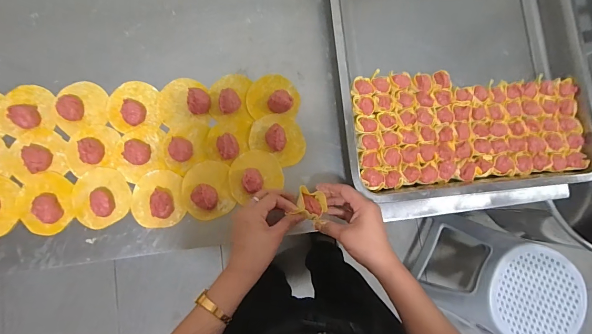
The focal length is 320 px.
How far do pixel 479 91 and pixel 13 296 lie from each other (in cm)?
157.0

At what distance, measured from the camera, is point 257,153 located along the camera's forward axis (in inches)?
19.40

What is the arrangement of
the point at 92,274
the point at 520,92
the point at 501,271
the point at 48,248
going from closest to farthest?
the point at 48,248, the point at 520,92, the point at 501,271, the point at 92,274

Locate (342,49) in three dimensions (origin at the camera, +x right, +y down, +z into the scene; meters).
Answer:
(0.068, -0.175, 0.480)

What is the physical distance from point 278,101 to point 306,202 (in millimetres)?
160

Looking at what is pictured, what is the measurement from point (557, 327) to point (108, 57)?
118.3 centimetres

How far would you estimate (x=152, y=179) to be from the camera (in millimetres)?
479

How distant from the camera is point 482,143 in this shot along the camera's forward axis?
1.630 ft

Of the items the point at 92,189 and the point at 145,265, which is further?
the point at 145,265

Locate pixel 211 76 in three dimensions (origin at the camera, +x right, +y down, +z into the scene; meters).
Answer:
(-0.135, -0.144, 0.515)

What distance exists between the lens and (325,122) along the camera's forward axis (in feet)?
1.69

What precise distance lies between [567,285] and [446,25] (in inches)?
30.33

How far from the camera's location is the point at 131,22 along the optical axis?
508 mm

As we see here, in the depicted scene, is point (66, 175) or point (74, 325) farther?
point (74, 325)

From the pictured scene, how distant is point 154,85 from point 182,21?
4.40 inches

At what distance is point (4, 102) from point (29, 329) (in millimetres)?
1132

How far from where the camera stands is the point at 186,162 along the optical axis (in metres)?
0.49

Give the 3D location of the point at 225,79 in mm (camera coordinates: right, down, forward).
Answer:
(-110, -137, 504)

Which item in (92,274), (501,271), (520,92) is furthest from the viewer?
(92,274)

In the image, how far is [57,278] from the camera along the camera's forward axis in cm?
117.8

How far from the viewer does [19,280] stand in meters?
1.14

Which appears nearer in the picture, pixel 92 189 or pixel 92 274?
pixel 92 189

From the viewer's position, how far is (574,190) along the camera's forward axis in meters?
1.06
